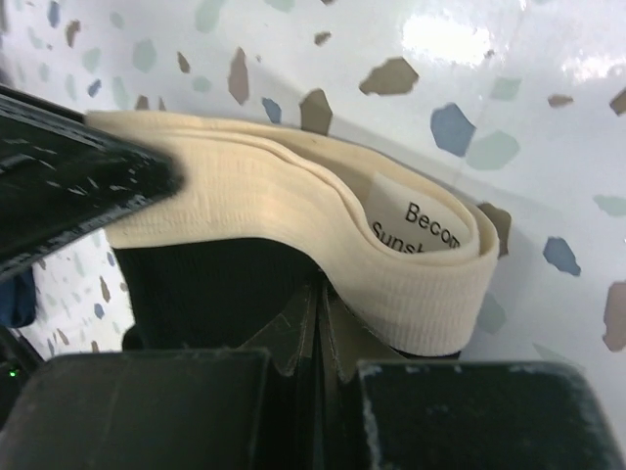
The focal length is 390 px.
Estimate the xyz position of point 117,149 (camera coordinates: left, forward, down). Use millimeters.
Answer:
(56, 106, -25)

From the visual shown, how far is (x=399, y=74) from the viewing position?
119mm

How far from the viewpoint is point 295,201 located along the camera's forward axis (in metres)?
0.12

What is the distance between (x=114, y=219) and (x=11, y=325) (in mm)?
333

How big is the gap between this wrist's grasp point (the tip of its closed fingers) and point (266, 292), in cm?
2.1

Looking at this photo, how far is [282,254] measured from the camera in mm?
145

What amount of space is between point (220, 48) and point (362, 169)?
0.09 m

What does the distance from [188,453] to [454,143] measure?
10.9cm

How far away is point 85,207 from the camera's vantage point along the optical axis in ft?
0.35

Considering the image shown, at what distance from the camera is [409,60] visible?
116mm

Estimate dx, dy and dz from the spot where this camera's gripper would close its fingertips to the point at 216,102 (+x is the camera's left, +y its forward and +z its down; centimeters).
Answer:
(4.4, 1.6, -7.8)

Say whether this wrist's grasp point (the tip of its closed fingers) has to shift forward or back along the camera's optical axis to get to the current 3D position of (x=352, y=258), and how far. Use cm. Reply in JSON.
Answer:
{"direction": "back", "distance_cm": 4.4}

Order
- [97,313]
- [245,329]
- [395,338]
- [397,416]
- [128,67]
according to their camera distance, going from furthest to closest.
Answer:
[97,313] → [128,67] → [245,329] → [395,338] → [397,416]

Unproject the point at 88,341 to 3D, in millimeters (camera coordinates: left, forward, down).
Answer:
(191, 313, 82)

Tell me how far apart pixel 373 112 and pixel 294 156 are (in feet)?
0.11

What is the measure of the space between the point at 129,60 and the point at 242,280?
5.17 inches

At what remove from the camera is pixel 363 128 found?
0.426 ft

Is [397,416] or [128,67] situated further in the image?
[128,67]

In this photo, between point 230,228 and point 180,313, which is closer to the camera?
point 230,228

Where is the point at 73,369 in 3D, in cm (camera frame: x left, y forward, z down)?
(2.2, 3.3, 1.1)

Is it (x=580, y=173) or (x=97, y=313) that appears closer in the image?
(x=580, y=173)

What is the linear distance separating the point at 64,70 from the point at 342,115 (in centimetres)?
20.2

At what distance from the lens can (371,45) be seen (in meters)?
0.12

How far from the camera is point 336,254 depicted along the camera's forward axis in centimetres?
11.1

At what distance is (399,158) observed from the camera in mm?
125

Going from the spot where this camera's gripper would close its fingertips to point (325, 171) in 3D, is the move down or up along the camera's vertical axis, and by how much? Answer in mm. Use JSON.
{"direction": "up", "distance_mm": 38}

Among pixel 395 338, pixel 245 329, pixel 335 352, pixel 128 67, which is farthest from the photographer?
pixel 128 67
